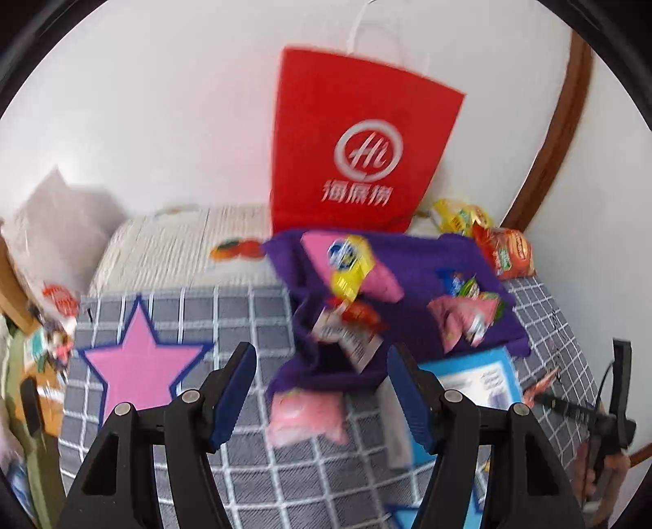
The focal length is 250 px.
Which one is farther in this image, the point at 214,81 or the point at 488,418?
the point at 214,81

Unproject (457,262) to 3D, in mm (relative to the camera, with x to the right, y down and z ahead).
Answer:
(235, -34, 381)

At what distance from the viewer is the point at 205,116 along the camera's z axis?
0.931ft

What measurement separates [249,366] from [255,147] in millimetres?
360

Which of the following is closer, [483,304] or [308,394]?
[308,394]

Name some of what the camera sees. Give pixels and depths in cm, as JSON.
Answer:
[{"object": "red paper bag", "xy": [357, 154], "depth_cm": 27.5}, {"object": "pink packet", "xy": [307, 415], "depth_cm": 19.3}, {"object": "purple cloth", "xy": [415, 260], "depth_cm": 37.1}, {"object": "blue-and-white box", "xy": [481, 379], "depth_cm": 19.6}]

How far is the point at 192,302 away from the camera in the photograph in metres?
0.27

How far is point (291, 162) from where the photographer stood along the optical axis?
10.80 inches

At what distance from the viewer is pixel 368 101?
0.22 metres

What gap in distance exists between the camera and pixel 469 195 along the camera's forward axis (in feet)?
1.69

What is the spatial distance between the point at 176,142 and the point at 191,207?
129 millimetres

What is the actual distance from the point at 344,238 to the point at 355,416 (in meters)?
0.20

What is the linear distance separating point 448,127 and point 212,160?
0.36 meters

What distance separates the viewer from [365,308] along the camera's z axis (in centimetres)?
24.5

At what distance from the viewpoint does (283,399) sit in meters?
0.20

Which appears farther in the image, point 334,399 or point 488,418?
point 334,399

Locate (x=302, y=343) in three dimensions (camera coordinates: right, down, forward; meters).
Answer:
(-0.017, 0.057, 0.228)

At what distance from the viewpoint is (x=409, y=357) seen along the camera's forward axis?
0.10 meters
